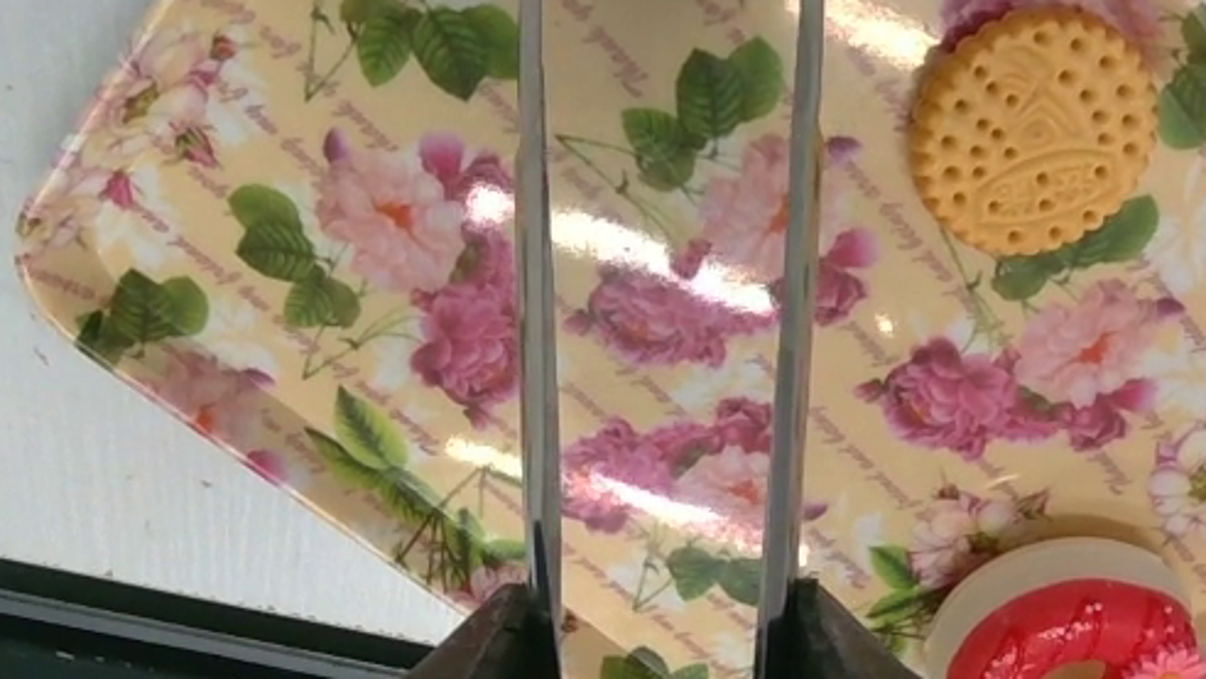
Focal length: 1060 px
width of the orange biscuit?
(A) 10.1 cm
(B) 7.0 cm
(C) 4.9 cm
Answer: C
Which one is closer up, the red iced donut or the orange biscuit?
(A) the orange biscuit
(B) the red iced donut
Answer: A
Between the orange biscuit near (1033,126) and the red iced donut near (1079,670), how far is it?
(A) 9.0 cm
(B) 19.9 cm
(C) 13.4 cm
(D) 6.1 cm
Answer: C
